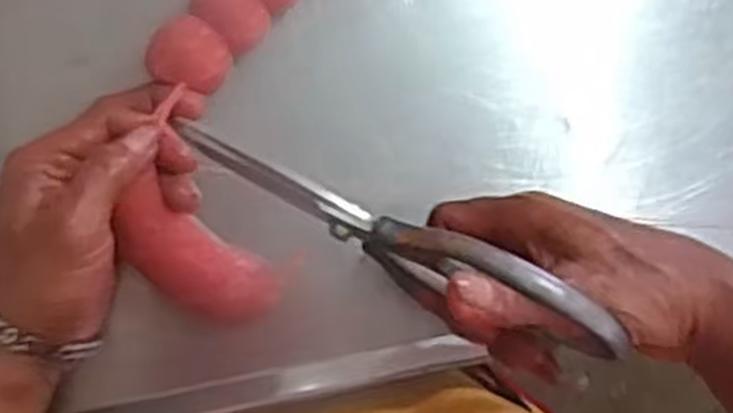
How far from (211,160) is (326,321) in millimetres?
403

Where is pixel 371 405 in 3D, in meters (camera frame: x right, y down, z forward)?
(0.002, 0.101, 0.487)

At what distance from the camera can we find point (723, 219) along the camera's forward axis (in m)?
0.546

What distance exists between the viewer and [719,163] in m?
0.544

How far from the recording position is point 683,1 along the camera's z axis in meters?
0.530

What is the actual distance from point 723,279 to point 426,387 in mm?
167

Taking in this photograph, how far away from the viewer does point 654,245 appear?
39.9 cm

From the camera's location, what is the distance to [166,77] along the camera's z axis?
0.431m

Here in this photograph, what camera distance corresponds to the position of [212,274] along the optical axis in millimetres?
440

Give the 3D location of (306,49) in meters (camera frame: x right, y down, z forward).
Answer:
(-0.032, -0.084, 0.497)

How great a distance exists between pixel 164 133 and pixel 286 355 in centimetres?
42.6

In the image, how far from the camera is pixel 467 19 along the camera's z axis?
0.510 metres

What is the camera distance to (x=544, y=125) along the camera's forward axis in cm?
52.1

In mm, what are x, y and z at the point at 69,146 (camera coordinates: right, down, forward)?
(-132, -27, 410)

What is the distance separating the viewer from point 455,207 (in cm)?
43.2

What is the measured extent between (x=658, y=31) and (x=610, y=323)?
0.726 ft
